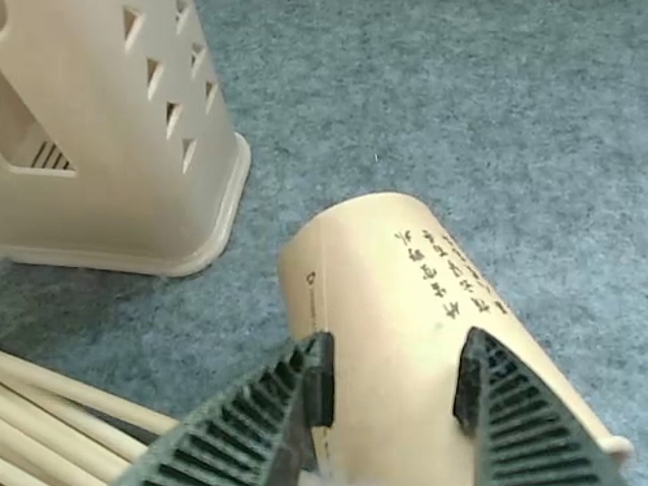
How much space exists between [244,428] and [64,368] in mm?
137

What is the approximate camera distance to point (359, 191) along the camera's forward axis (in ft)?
0.775

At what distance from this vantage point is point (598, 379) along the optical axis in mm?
183

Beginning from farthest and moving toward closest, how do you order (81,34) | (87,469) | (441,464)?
(87,469) → (81,34) → (441,464)

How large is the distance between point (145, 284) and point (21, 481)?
7.3 cm

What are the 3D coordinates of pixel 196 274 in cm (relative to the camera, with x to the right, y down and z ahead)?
(-4.8, 1.2, 22.3)

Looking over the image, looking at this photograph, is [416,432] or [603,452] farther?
[416,432]

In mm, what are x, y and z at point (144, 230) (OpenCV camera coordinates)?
(-61, -4, 204)

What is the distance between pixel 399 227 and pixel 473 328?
41 mm

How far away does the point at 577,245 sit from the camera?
0.690 feet

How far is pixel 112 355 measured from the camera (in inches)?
8.22

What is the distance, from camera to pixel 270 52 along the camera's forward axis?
289 millimetres

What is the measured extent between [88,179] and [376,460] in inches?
4.78

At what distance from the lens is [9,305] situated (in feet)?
0.735

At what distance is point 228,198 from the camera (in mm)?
233

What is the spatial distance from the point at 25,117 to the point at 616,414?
200mm

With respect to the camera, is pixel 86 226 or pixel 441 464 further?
pixel 86 226

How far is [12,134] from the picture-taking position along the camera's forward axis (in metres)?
0.180

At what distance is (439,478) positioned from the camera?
105 mm

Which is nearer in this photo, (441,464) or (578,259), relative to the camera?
(441,464)

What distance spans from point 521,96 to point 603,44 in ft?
0.177

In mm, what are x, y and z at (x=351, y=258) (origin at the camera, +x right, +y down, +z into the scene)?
(7, 4, 149)

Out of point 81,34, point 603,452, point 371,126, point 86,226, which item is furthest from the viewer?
point 371,126
